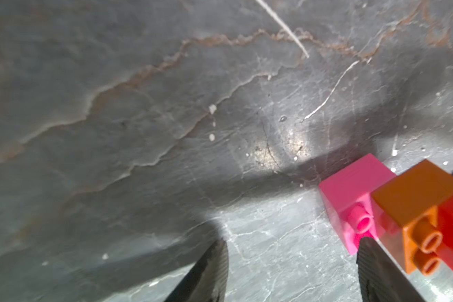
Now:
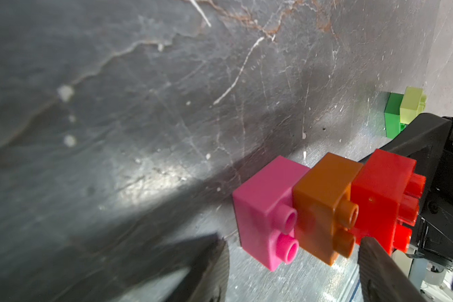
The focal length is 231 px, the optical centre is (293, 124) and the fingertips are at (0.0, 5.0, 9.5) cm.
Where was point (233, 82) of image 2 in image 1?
[323, 101]
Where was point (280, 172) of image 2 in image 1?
[356, 180]
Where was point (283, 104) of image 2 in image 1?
[373, 121]
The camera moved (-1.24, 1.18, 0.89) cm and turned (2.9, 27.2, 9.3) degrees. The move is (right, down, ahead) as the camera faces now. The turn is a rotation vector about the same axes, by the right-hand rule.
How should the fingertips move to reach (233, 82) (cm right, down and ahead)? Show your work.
Match in image 1: (323, 101)
Lens distortion: small
Without the rotation = (323, 101) rotated by (-2.9, -27.2, -9.3) degrees = (207, 117)
Parallax in y = 117 - 82 = 35 px
Pixels from centre = 117 - 124 = -7 px
Depth = (focal length * move down - pixels from centre * move ahead) / parallax = (231 * 1.18 - (-7) * 0.89) / 35 = (272.58 - (-6.23)) / 35 = 278.81 / 35 = 8.0 cm
Right of the camera = (x - centre x) * depth / focal length = (233 - 293) * 8.0 / 231 = -2.1 cm
Down from the camera = (y - centre y) * depth / focal length = (82 - 124) * 8.0 / 231 = -1.5 cm
From the fingertips = (right, down, depth) - fingertips = (-2.1, -1.5, 8.0) - (0.0, 5.0, 9.5) = (-2.1, -6.5, -1.5) cm
Would closing now pinch that exact spot? no
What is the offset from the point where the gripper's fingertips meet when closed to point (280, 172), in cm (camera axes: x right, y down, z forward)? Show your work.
Match in image 1: (356, 180)
Lens distortion: small
Without the rotation = (356, 180) rotated by (-2.9, -27.2, -9.3) degrees = (254, 189)
Parallax in x = 254 - 280 = -26 px
Pixels from centre = 254 - 293 = -39 px
Depth = (focal length * move right - pixels from centre * move ahead) / parallax = (231 * (-1.24) - (-39) * 0.89) / (-26) = (-286.44 - (-34.71)) / (-26) = -251.73 / (-26) = 9.7 cm
Right of the camera = (x - centre x) * depth / focal length = (280 - 293) * 9.7 / 231 = -0.5 cm
Down from the camera = (y - centre y) * depth / focal length = (172 - 124) * 9.7 / 231 = 2.0 cm
From the fingertips = (right, down, depth) - fingertips = (-0.5, 2.0, 9.7) - (0.0, 5.0, 9.5) = (-0.5, -3.0, 0.2) cm
Would closing now pinch that exact spot? no
